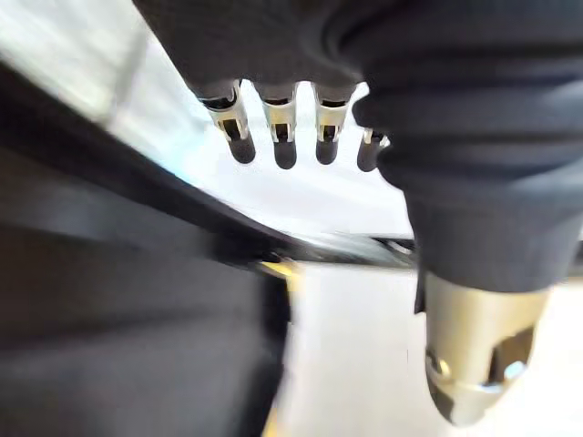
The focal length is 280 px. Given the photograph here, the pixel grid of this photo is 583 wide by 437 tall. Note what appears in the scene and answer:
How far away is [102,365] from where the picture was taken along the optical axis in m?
0.126

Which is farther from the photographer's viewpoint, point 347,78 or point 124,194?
point 124,194

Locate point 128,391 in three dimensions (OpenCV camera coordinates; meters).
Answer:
(-0.079, 0.074, 0.135)

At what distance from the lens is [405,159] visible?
62 millimetres

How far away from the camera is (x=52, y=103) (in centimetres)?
8.2

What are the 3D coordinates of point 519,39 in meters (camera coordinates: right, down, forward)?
(0.032, -0.028, 0.040)

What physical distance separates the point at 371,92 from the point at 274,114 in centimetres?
9.3

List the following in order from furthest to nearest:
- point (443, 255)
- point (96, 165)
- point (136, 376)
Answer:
point (136, 376)
point (96, 165)
point (443, 255)

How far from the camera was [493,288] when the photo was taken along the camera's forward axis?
62 mm

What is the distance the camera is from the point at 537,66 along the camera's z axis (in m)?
0.042

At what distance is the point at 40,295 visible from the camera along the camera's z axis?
0.107m

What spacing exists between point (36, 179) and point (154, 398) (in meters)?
0.113

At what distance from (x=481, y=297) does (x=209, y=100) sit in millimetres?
114

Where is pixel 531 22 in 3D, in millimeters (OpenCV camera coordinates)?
(32, -29, 39)

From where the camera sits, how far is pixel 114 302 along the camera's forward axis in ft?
0.429

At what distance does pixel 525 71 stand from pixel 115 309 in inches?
6.25

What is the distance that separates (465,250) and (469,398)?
0.149 feet

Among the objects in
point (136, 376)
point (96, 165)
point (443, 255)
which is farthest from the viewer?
point (136, 376)

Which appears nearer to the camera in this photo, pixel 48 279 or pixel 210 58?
pixel 210 58

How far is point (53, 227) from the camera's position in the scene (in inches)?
4.26

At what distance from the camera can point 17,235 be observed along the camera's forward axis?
0.327 ft

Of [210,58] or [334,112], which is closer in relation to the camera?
[210,58]

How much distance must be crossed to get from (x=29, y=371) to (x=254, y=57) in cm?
13.5
